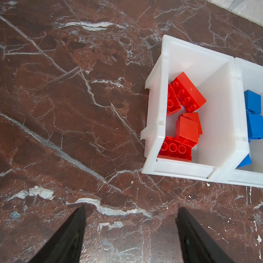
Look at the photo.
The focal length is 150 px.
The in-plane displacement between the gripper axis and the red bricks at x=188, y=95 amounts to ten centimetres right and two centimetres up.
In the gripper's forward direction, the gap from the tips to the red bricks at x=188, y=95 measures nineteen centimetres.
